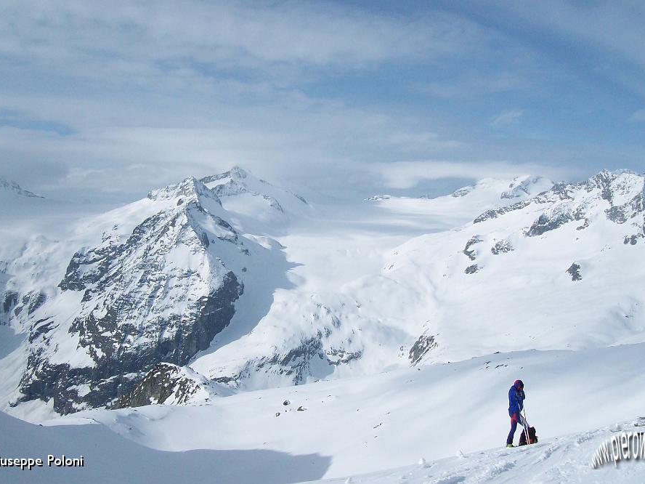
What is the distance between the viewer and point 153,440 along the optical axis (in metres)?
54.0

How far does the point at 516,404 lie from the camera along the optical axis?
20.1 m

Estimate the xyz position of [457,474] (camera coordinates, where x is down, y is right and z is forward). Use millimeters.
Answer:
(6555, 3826, 15206)

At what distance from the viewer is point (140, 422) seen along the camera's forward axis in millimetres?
57255

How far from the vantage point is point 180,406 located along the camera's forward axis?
2591 inches

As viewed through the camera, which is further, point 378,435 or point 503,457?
point 378,435

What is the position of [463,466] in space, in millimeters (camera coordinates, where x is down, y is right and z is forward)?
(6733, 4230, 16118)

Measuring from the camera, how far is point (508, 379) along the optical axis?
42803 mm

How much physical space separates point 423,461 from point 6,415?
30867 mm

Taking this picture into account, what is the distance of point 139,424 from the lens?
186 ft

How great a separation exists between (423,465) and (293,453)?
32.4 meters

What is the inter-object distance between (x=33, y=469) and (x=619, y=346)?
4482 cm

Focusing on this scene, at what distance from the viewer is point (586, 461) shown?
1327 centimetres

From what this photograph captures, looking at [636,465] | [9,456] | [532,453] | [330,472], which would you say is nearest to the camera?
[636,465]

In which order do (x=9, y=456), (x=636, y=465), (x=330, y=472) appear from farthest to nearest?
1. (x=330, y=472)
2. (x=9, y=456)
3. (x=636, y=465)

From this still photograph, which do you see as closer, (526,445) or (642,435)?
(642,435)

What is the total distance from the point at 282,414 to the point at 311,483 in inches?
1586

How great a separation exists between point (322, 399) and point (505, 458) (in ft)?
152

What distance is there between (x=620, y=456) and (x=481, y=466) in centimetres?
421

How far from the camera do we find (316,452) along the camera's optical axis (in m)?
47.0

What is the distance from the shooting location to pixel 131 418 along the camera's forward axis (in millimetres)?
57626

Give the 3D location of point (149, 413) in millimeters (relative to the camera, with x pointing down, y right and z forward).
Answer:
(18889, -19085, 60257)

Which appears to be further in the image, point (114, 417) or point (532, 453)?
point (114, 417)
